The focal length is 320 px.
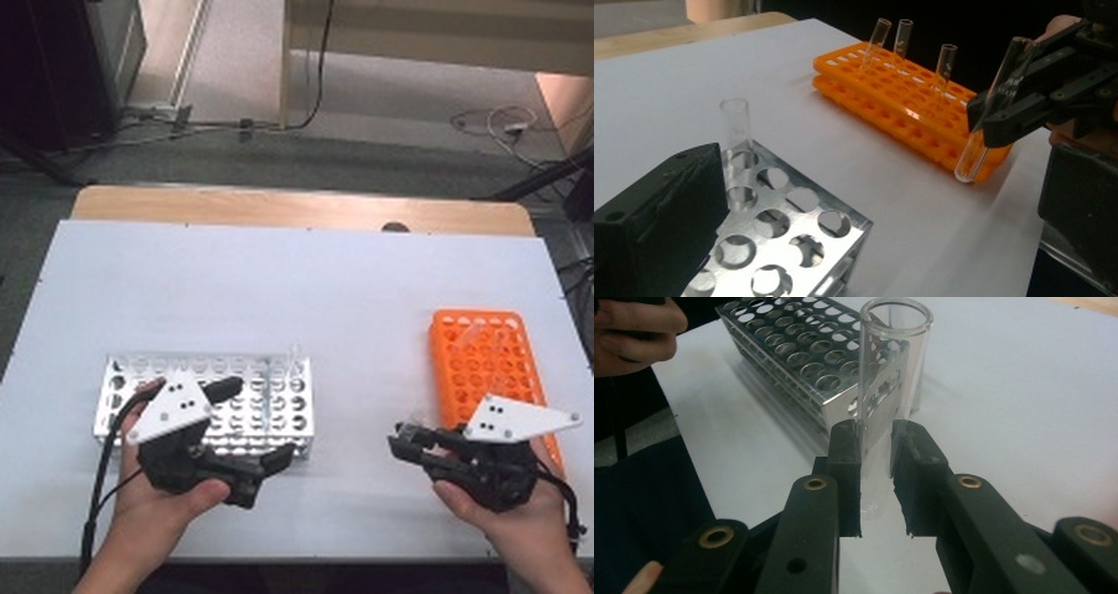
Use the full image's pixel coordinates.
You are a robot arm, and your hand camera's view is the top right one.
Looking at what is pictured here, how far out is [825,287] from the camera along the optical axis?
0.163 meters

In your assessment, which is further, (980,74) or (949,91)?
(980,74)

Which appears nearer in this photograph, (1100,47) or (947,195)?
(1100,47)

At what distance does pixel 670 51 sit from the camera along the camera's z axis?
16.54 inches

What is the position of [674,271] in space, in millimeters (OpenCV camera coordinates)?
(-39, 26, 67)

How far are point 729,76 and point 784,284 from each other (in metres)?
0.331

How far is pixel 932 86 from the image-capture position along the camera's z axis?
0.406 metres

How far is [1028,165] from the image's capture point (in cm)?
39.7

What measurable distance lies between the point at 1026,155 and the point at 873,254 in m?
0.274

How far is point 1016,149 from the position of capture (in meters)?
0.421

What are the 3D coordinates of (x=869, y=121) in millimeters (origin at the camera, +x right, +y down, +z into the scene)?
(16, -32, 378)

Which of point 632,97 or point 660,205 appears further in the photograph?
point 632,97

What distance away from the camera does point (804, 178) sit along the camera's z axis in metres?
0.197

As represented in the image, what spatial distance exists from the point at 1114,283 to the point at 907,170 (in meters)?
0.272

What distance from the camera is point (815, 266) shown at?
0.506 ft

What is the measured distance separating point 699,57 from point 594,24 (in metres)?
1.903

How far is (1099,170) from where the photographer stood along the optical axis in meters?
0.075

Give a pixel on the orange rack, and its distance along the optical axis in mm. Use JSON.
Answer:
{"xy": [890, 101], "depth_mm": 354}
